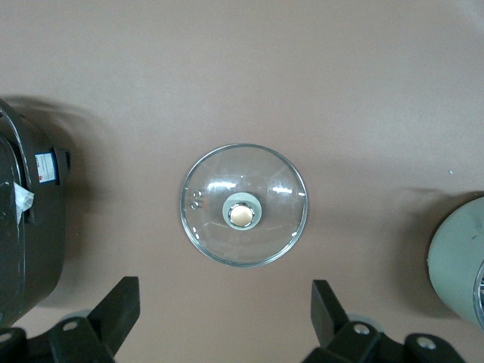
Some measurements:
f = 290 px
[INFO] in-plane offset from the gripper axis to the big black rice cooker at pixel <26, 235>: Left by 30.9 centimeters, down by 3.5 centimeters.
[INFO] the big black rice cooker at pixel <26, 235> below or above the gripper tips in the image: Above.
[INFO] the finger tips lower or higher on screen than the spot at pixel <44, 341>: Higher.
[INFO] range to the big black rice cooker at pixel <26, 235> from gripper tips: 40.5 centimeters.
